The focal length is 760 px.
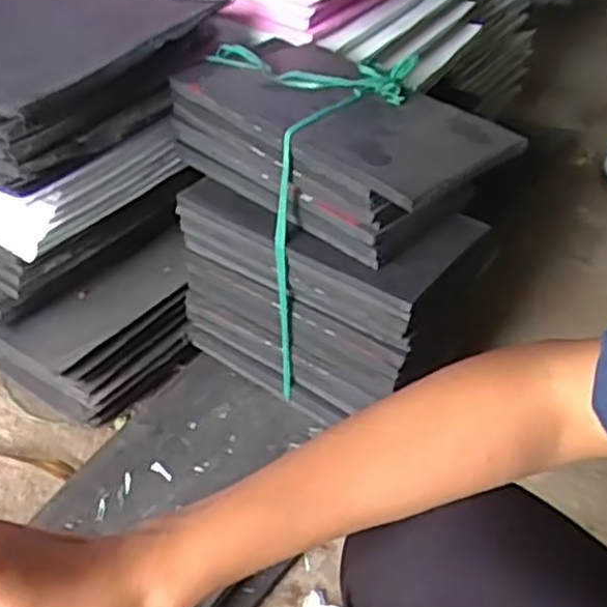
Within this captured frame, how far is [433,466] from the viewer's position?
330mm

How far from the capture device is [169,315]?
2.976 feet

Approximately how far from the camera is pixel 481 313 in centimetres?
112.3

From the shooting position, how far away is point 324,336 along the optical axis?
0.778m

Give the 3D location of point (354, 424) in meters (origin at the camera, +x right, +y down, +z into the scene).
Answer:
(0.023, 0.055, 0.345)

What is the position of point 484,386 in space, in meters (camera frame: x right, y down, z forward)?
(0.082, 0.038, 0.348)

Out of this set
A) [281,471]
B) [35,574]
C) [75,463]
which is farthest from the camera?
[75,463]

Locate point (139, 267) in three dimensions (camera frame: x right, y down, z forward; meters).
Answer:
(-0.208, -0.045, 0.959)

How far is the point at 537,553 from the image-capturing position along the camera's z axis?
35.2 centimetres

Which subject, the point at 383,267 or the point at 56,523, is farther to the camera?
the point at 56,523

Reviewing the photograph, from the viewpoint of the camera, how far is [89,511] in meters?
0.778

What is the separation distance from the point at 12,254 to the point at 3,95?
200 mm

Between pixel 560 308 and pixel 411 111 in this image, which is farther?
pixel 560 308

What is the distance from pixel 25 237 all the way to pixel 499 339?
2.268 feet

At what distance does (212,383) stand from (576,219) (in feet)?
2.169

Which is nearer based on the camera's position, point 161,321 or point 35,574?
point 35,574

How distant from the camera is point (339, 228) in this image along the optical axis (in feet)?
2.319

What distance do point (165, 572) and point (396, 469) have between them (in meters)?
0.105

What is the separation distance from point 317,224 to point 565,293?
0.561 metres

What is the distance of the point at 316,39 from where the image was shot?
86.1cm

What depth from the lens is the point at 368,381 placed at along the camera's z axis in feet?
2.533

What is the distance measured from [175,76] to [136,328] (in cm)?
29.0

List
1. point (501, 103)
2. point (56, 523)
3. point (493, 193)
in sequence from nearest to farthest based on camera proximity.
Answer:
point (56, 523) < point (493, 193) < point (501, 103)
